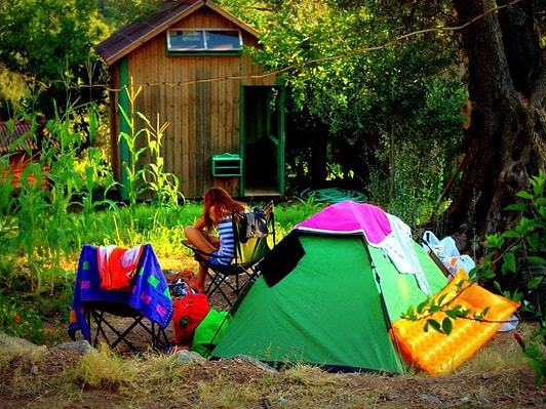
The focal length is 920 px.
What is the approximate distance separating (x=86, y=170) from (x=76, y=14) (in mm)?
9225

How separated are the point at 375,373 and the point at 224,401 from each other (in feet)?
5.72

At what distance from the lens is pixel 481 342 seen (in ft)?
23.8

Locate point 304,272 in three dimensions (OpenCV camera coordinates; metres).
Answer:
(0.25, 0.53, 7.20)

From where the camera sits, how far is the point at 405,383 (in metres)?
5.37

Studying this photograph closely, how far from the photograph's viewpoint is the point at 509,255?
3.29 meters

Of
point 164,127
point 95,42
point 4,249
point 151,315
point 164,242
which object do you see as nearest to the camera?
point 151,315

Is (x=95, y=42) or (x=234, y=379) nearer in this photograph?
(x=234, y=379)

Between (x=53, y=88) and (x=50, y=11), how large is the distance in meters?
1.89

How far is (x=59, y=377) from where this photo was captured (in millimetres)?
5425

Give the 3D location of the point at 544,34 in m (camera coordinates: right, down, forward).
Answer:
(3.39, -2.13, 11.41)

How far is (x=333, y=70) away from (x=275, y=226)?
3140 mm

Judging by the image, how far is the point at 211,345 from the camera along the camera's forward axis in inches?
287

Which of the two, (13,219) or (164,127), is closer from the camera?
(13,219)

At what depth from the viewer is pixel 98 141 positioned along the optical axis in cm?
1970

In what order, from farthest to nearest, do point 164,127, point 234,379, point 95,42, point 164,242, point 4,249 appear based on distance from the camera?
point 95,42
point 164,127
point 164,242
point 4,249
point 234,379

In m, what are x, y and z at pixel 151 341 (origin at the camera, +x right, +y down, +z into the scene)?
(-1.03, 1.16, 7.73)

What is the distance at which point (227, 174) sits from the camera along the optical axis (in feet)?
48.0

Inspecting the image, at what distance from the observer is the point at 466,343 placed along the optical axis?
23.3 ft

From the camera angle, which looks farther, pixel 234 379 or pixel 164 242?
pixel 164 242

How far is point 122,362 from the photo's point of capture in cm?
578

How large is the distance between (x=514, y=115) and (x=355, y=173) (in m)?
6.39

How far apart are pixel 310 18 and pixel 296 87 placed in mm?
1138
